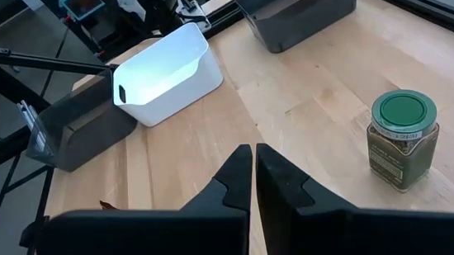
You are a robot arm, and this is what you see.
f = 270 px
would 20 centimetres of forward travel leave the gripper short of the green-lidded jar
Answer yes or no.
no

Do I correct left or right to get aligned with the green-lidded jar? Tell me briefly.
Right, I think.

